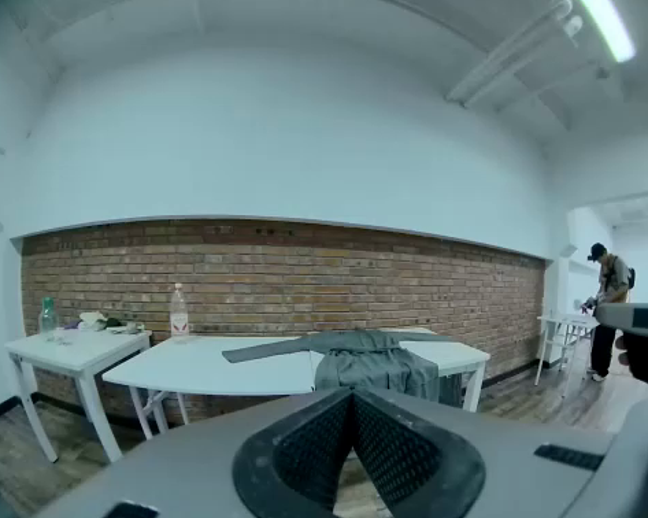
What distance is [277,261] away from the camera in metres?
1.253

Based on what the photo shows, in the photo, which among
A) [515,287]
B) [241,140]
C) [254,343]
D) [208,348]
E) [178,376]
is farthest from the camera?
[515,287]

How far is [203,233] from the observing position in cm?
119.2

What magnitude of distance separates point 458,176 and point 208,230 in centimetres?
181.3

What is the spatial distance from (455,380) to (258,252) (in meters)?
1.709

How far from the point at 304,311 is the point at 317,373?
62.7cm

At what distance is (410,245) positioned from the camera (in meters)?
1.421

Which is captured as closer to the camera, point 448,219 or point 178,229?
point 178,229

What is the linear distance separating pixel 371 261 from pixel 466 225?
0.817 meters

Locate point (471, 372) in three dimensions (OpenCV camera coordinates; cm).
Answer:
(68.0, 51.1, 71.9)

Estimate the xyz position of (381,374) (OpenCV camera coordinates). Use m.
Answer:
(0.191, 0.392, 0.613)

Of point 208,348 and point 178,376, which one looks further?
point 208,348

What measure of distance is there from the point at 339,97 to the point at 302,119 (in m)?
0.335

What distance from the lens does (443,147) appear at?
1.403 metres

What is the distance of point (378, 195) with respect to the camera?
4.129 ft

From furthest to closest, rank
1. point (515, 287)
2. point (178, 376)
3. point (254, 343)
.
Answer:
1. point (515, 287)
2. point (254, 343)
3. point (178, 376)

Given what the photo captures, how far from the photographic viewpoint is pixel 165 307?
1103 mm

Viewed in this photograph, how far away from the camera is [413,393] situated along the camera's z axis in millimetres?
611

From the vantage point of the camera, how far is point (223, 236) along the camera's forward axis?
1213mm

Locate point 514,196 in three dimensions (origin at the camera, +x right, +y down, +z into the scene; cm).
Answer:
(184.9, -69.6, 155.1)

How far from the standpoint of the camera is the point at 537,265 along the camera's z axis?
1757 millimetres

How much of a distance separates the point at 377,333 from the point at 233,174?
121.6 centimetres

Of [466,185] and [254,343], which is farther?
[466,185]
